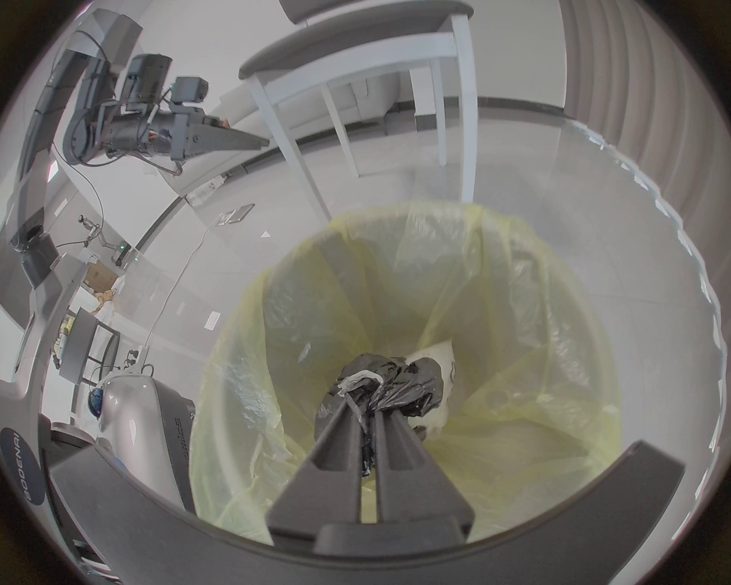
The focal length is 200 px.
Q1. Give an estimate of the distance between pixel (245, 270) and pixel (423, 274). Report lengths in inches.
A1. About 24.2 in, straight-line.

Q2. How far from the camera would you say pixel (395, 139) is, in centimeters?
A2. Its depth is about 89.6 cm.

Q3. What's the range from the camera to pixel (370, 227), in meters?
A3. Around 0.147 m.

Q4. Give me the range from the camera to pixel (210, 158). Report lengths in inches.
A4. 47.8 in or so.

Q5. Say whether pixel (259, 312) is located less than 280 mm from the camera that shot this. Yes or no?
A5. Yes.

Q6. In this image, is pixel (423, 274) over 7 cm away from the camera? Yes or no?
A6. Yes.

